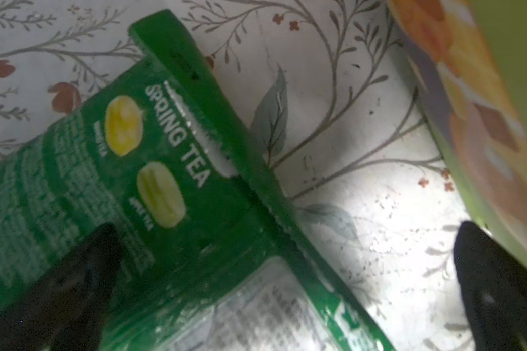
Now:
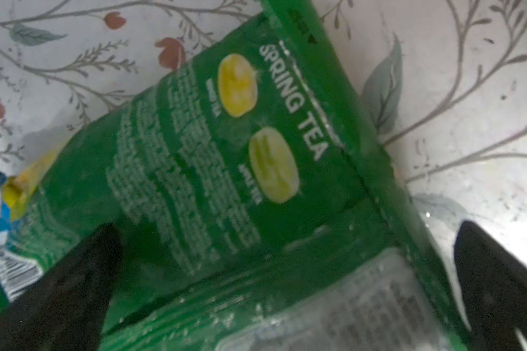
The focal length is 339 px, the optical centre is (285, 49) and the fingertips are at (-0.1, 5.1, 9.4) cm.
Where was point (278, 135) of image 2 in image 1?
[163, 167]
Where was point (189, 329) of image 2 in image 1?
out of view
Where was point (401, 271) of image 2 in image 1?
[281, 277]
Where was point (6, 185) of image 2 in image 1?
out of view
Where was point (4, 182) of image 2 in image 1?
out of view
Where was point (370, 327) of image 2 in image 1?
[256, 333]
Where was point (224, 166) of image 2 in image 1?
[114, 201]
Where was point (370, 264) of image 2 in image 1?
[254, 274]
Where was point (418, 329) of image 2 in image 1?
[301, 327]
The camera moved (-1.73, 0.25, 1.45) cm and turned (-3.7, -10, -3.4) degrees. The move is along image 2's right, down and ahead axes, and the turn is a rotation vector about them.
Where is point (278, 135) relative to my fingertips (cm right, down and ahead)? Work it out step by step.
Same point in image 1: (163, 167)
Lens distortion: small
With the camera's turn undone = (163, 167) rotated by (3.7, 10, 3.4) degrees = (222, 133)
Disparity in x = 222 − 278 = -56 px
Pixels from centre = 222 − 285 = -63 px
Depth = (focal length × move right − pixels from centre × move ahead) ÷ disparity = (339 × (-1.73) − (-63) × 1.45) ÷ (-56) = (-586.47 − (-91.35)) ÷ (-56) = -495.12 ÷ (-56) = 8.8 cm
Right of the camera = (x − centre x) × depth ÷ focal length = (278 − 285) × 8.8 ÷ 339 = -0.2 cm
Down from the camera = (y − centre y) × depth ÷ focal length = (135 − 49) × 8.8 ÷ 339 = 2.2 cm
From the fingertips = (right, down, depth) − fingertips = (-0.2, 2.2, 8.8) − (-0.1, 5.1, 9.4) = (-0.1, -2.9, -0.6) cm
If I closed now, would that point be between the fingertips? no
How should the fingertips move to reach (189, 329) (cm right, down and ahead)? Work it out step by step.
Same point in image 1: out of view, so can't triangulate
Depth ≈ 9.2 cm
Right of the camera ≈ -2.6 cm
Down from the camera ≈ 7.1 cm
From the fingertips = (right, down, depth) − fingertips = (-2.6, 7.1, 9.2) − (-0.1, 5.1, 9.4) = (-2.5, 2.0, -0.2) cm
If I closed now, would that point be between the fingertips? maybe
